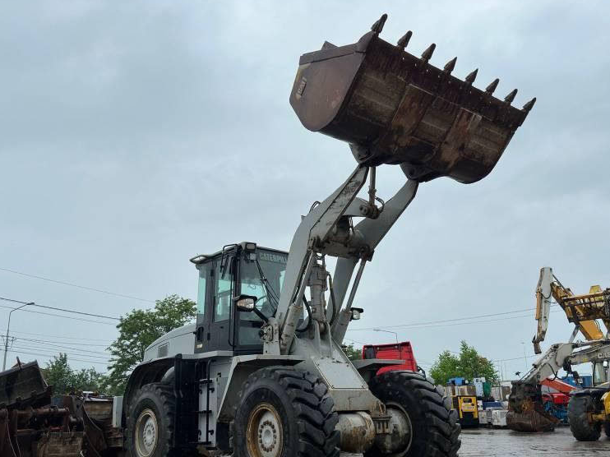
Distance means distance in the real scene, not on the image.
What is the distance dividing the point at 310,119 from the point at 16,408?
8118mm

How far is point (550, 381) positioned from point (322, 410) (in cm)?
2658

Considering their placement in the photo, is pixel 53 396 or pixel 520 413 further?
pixel 520 413

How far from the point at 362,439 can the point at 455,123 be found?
146 inches

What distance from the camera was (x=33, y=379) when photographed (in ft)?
38.5

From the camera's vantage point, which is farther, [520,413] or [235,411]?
[520,413]

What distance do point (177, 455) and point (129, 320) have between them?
40.7m

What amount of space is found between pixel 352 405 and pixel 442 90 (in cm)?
365

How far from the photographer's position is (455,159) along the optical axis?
303 inches

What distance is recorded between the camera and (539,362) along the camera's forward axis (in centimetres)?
2187

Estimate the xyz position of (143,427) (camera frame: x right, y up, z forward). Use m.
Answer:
(-2.31, -2.85, 9.19)

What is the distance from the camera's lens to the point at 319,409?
6375mm

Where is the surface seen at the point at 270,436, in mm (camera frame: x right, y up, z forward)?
(-370, -2195, 6806)

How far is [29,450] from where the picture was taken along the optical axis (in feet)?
36.6

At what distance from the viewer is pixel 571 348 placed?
21526 millimetres

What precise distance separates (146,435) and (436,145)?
221 inches

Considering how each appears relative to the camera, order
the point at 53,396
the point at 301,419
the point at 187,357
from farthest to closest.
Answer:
the point at 53,396 → the point at 187,357 → the point at 301,419

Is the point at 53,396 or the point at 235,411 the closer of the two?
the point at 235,411

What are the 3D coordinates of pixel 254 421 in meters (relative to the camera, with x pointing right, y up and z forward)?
(-0.55, -2.11, 7.04)

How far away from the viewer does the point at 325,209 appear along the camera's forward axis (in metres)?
7.74

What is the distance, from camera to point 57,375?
6192 cm

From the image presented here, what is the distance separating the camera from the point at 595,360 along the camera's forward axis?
69.0 ft

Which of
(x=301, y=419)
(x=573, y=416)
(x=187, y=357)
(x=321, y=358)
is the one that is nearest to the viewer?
(x=301, y=419)
